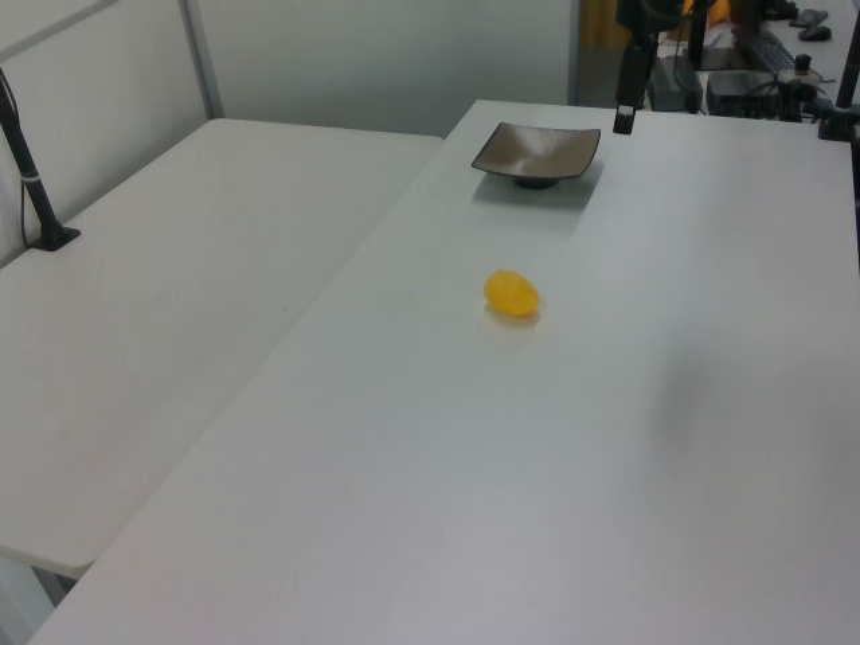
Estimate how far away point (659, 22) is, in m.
0.91
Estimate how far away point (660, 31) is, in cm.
91.4
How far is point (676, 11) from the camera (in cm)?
90.8
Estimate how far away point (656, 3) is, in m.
0.90
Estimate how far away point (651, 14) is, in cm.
90.4
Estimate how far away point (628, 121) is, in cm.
95.4
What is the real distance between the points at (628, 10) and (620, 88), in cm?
8.6
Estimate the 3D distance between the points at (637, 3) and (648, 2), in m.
0.01
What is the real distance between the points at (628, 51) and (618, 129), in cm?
9.5
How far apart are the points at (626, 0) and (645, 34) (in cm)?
4.2
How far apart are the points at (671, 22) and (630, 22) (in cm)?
4.4
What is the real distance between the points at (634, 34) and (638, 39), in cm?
0.7
